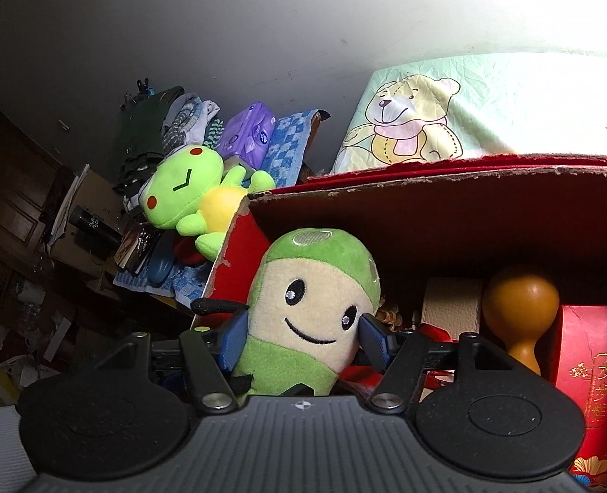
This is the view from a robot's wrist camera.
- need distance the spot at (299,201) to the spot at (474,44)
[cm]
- roughly 44.0 cm
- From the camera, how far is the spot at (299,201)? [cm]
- I'd say 17.7 cm.
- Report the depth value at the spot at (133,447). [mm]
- Its depth is about 36 mm.
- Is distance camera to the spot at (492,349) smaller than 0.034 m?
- no
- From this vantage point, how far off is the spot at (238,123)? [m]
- I'd say 0.506 m.
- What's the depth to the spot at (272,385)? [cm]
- Its depth is about 11.5 cm.
